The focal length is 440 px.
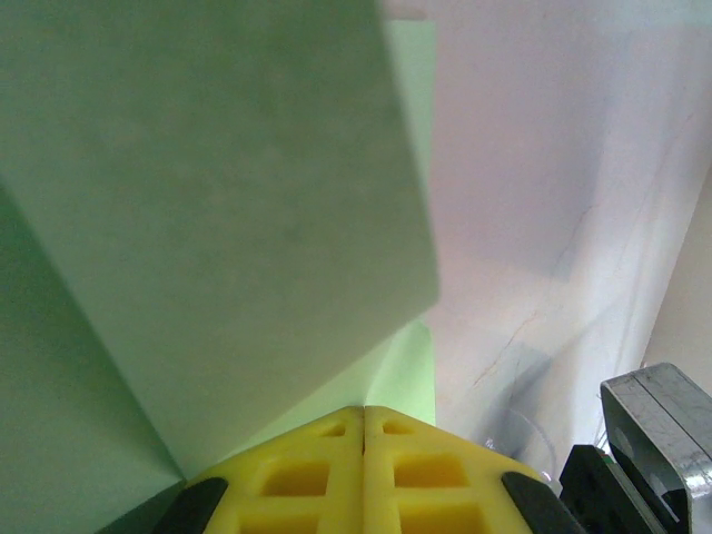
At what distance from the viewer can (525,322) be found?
15.8cm

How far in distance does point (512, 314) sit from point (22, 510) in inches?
5.22

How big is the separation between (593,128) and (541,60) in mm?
57

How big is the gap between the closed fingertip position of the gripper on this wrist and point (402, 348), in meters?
0.019

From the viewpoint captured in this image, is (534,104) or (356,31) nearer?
(356,31)

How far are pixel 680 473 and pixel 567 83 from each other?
116mm

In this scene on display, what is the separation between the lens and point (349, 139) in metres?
0.068

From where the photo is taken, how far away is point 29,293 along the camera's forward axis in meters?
0.043

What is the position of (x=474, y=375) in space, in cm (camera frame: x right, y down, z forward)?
(3.7, 3.4, 13.7)

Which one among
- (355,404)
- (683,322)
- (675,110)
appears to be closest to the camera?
(355,404)

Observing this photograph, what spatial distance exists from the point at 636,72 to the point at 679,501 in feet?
0.504

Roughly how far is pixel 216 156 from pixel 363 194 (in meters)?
0.028

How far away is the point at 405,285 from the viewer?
3.63 inches

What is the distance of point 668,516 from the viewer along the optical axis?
164mm

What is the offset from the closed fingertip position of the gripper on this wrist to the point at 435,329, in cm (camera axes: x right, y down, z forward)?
(1.8, -1.9, 1.5)

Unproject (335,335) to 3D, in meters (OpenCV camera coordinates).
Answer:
(-0.004, 0.013, 0.080)

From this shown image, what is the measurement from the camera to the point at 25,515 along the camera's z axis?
4.9 centimetres

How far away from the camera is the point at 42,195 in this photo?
0.136 ft

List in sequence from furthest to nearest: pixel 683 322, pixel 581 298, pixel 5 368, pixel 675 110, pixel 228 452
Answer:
pixel 683 322 > pixel 675 110 > pixel 581 298 > pixel 228 452 > pixel 5 368

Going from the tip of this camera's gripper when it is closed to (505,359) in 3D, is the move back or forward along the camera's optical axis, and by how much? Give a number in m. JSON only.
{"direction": "forward", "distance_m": 0.061}

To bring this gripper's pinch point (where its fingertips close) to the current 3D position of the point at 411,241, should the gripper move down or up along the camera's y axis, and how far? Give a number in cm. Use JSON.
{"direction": "up", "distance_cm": 4.0}

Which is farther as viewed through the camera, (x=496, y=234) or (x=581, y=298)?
(x=581, y=298)

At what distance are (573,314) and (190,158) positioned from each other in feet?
0.667

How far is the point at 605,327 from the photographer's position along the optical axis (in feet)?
0.939

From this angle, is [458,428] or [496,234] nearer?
[496,234]

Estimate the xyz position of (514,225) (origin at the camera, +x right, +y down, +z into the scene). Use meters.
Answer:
(0.045, -0.012, 0.125)

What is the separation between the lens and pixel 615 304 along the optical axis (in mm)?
287
